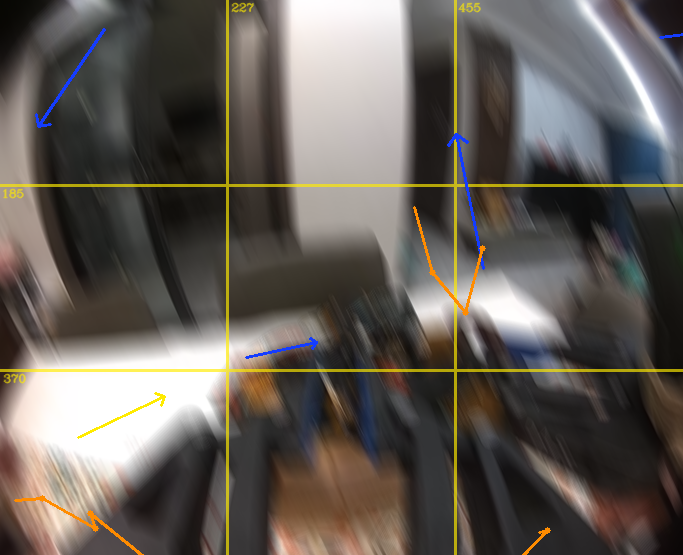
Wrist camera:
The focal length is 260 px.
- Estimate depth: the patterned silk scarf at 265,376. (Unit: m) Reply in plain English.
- It's roughly 0.123 meters from the lens.
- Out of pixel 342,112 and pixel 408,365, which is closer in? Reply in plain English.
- The closer one is pixel 408,365.
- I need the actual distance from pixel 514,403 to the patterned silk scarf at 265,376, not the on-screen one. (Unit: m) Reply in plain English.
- roughly 0.116 meters
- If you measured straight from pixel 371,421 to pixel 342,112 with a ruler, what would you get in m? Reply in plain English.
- Just about 1.261 meters.
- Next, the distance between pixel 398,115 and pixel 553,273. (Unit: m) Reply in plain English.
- Looks like 2.356 meters.
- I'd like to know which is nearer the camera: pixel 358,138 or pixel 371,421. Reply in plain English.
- Pixel 371,421 is nearer.
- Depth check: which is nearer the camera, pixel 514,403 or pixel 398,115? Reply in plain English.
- Pixel 514,403 sits closer.
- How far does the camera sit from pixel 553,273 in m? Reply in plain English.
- 2.102 meters from the camera.
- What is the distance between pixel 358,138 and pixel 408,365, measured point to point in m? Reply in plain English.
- Approximately 1.217 meters.
